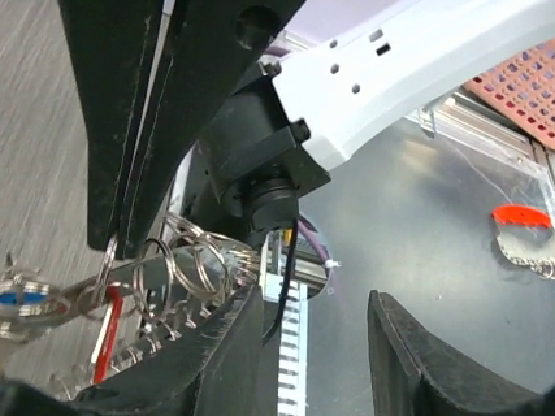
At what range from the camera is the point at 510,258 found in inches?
22.96

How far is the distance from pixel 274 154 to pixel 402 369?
0.23 meters

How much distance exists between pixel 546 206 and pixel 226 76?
0.71 m

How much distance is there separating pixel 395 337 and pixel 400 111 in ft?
0.75

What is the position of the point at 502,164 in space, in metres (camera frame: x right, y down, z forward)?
(0.318, -0.062, 0.701)

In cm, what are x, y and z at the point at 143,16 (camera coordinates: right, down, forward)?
(-2.3, -3.3, 9.3)

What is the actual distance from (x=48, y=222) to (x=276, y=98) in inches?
7.37

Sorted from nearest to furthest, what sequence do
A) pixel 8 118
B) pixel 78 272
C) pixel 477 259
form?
pixel 78 272 → pixel 8 118 → pixel 477 259

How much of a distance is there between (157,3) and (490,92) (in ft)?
2.46

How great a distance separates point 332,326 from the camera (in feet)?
1.40

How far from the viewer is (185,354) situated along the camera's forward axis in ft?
0.30

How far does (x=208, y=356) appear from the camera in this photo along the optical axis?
91 mm

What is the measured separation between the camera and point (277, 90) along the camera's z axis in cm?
31.2

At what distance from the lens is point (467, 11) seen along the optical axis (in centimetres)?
27.6

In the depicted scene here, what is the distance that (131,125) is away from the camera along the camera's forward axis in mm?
112

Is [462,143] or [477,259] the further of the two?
[462,143]

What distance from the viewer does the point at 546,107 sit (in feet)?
2.41

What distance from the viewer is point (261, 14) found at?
9.4 cm

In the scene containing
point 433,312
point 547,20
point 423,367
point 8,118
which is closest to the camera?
point 423,367

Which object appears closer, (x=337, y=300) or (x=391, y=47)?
(x=391, y=47)

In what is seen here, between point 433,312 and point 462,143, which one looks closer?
point 433,312

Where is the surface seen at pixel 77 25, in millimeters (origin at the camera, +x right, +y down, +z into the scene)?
(-35, -32, 95)

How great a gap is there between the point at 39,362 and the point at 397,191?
1.274ft
